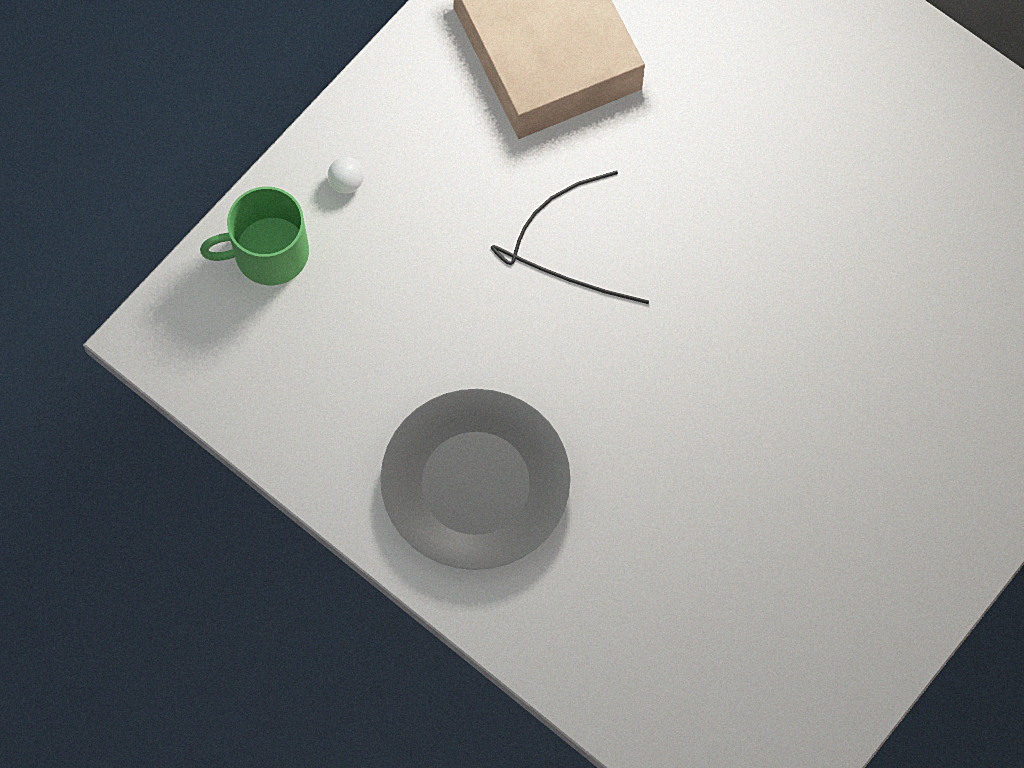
distance camera the spot at column 773, row 103
(in metres) Number only.

2.99

I want to know how far the mug at column 264, row 236 is from the plate at column 475, row 479. (in metres) Number only.

0.39

How far is the ball at column 345, row 175 to the spot at column 487, row 361 (metres)? Number only.

0.27

Along the viewing direction, how far away is the mug at column 264, row 236 (metres)? Number only.

2.93

How far does the spot at column 883, row 359 lie from the point of view of this shot (metres)? Number only.

2.88

Estimate how far the spot at column 581, row 666 lies from the spot at column 773, row 103 in the physical scene. (in metres) Number only.

0.73

